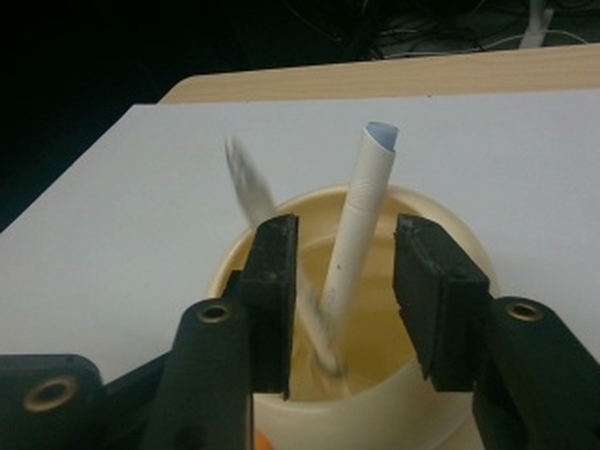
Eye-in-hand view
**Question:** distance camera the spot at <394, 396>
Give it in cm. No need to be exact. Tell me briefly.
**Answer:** Around 8 cm.

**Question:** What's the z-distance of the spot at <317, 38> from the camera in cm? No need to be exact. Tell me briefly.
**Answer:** About 144 cm from the camera.

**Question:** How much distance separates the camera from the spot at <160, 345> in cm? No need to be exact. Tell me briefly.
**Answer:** 27 cm or so.

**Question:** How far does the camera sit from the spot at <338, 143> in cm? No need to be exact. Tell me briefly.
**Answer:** Depth: 34 cm.

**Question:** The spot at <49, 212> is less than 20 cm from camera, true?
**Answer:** no

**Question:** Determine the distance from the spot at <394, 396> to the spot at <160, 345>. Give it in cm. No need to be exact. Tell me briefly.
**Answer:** roughly 22 cm

